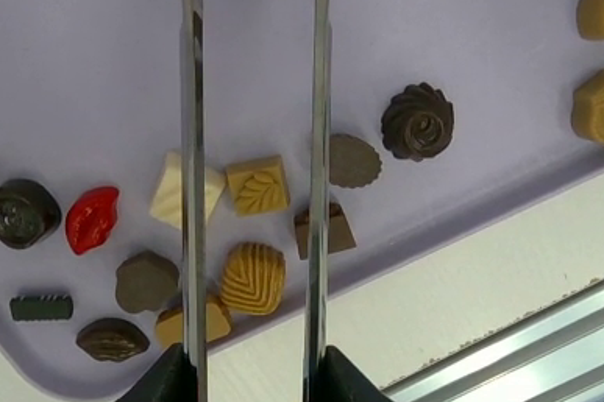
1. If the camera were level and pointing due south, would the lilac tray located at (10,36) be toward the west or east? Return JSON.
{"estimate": "east"}
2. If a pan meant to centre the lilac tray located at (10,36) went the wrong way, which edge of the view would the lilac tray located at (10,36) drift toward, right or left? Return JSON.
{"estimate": "left"}
